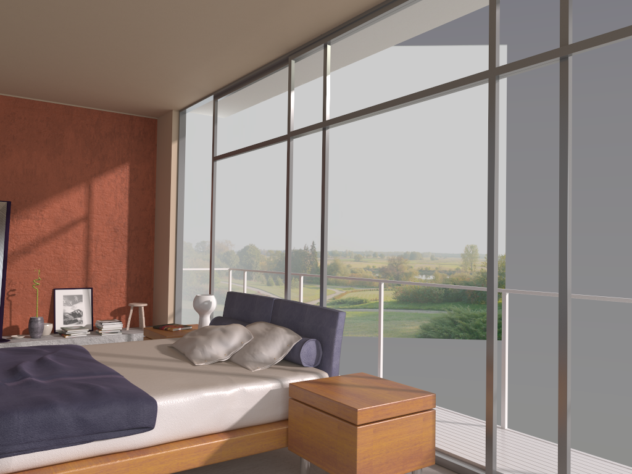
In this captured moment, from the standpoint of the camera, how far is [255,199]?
79.4 feet

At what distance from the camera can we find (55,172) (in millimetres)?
6863

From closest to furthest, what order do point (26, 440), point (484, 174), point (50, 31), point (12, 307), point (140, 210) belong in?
1. point (26, 440)
2. point (50, 31)
3. point (12, 307)
4. point (140, 210)
5. point (484, 174)

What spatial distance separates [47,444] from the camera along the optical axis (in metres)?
2.52

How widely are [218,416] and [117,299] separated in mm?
4739

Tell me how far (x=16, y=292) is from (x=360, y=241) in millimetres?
18084

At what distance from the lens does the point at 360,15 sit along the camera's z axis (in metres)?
4.19

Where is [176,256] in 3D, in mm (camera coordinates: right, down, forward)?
(-1814, 253, 7136)

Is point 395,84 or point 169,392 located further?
point 395,84

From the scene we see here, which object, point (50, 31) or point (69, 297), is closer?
point (50, 31)

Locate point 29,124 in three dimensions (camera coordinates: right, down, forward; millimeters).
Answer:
(-3503, -1379, 6703)

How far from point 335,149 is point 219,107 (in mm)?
17280

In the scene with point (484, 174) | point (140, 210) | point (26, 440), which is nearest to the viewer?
point (26, 440)

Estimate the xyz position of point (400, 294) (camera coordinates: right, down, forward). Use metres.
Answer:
(3.64, 2.49, 23.62)

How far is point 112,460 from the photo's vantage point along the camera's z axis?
8.74 feet

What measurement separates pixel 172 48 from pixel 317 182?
62.7ft

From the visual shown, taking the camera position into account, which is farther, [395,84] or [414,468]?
[395,84]

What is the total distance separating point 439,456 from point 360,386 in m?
0.79

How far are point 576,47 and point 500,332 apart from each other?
22096mm

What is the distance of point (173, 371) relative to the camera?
3429mm

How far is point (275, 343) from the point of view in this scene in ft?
12.1

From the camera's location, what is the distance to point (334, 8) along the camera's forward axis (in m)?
4.10

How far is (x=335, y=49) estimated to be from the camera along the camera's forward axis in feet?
16.2
